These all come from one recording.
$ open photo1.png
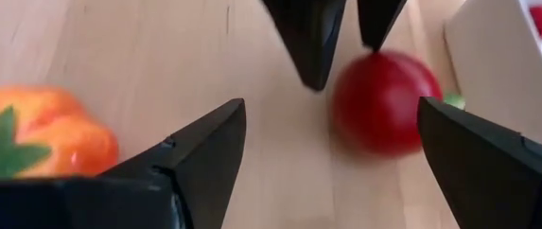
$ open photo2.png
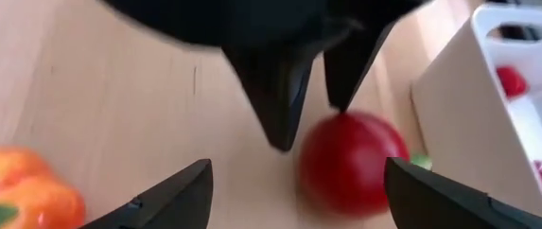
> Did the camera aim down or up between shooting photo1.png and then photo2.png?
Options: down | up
up
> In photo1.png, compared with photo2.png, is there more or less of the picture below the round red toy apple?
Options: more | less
more
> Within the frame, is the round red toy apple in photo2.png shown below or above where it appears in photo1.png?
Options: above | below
below
